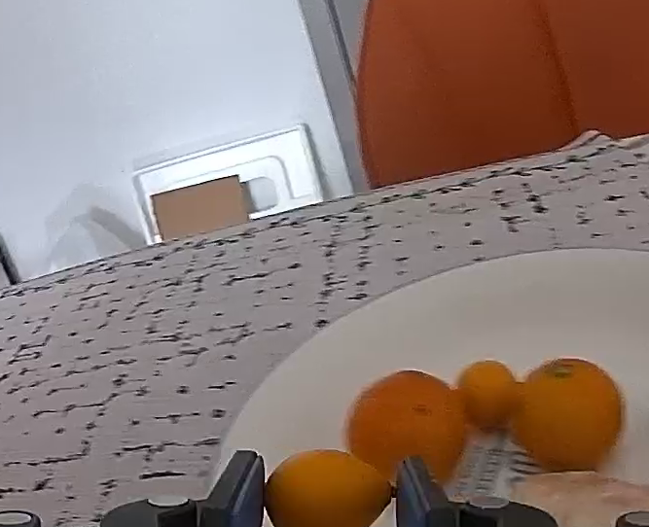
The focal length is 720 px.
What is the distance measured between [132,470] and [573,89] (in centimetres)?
64.9

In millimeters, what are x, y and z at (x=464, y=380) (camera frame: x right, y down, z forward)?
(51, 42, 257)

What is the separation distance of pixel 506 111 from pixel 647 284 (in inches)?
20.07

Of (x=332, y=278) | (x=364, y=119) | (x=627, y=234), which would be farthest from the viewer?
(x=364, y=119)

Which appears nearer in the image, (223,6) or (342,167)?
(223,6)

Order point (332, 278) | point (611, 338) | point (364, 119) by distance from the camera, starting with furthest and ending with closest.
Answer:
point (364, 119) → point (332, 278) → point (611, 338)

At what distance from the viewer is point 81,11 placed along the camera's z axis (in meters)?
1.68

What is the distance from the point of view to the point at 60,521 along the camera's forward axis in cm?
28.5

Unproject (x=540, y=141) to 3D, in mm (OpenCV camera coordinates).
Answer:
(232, -133, 754)

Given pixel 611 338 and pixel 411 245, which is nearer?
pixel 611 338

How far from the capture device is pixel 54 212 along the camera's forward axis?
1.91 metres

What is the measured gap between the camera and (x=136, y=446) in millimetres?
319

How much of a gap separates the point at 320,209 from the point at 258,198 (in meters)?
1.29

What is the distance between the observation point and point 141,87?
5.762ft

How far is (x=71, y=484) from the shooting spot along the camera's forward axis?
306mm

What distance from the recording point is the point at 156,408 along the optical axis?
1.120ft

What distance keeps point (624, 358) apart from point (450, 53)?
0.54 meters

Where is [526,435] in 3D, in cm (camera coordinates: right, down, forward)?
(6.5, 5.5, 22.3)

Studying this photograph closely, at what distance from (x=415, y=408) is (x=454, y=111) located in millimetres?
544

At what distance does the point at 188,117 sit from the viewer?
1.78 metres

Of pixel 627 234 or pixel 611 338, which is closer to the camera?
pixel 611 338

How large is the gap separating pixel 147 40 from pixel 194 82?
160mm

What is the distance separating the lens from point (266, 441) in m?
0.25
